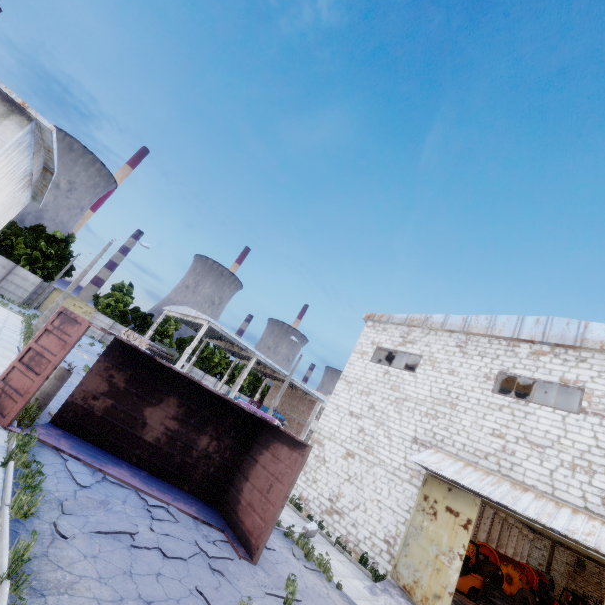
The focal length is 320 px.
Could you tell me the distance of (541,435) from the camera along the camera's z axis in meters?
11.4

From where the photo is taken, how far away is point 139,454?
31.9 ft

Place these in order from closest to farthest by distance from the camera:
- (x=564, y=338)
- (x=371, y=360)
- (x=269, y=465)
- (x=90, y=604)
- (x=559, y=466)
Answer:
(x=90, y=604), (x=269, y=465), (x=559, y=466), (x=564, y=338), (x=371, y=360)

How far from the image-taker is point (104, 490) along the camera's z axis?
760cm

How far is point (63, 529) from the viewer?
18.0 ft

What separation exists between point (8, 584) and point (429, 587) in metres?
11.5

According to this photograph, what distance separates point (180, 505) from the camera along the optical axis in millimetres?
8683

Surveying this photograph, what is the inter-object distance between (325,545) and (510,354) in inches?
438

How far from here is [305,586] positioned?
8334mm

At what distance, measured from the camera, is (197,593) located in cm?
581

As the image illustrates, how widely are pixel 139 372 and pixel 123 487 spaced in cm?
328

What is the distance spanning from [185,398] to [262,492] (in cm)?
378

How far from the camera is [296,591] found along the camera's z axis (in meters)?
7.20

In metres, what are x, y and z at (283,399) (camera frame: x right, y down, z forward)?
(-2.88, 15.04, 49.05)

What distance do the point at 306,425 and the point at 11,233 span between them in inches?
1728

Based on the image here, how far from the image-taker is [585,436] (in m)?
10.7

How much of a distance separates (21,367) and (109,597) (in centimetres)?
635

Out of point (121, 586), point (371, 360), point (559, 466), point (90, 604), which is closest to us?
point (90, 604)

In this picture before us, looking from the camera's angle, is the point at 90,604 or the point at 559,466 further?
the point at 559,466

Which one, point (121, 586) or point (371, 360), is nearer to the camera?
point (121, 586)

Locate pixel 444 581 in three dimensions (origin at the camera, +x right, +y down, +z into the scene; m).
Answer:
(4.48, 8.81, 9.81)

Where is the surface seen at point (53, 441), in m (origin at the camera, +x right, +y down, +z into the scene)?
(-6.44, 3.62, 8.33)

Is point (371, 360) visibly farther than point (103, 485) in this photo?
Yes
